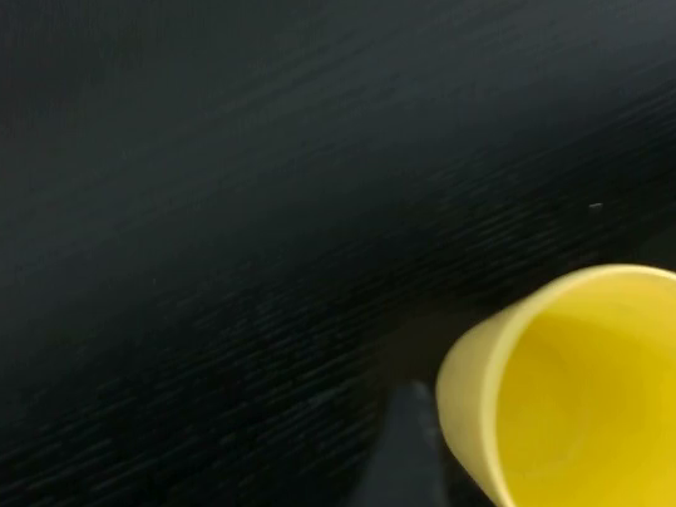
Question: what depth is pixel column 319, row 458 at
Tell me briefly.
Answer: 10.7 in or so.

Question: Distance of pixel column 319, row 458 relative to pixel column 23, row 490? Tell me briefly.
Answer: It comes to 3.9 in.

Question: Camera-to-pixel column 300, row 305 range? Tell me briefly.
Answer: Close to 11.2 in.

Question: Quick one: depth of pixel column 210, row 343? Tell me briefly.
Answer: 10.9 in, roughly.

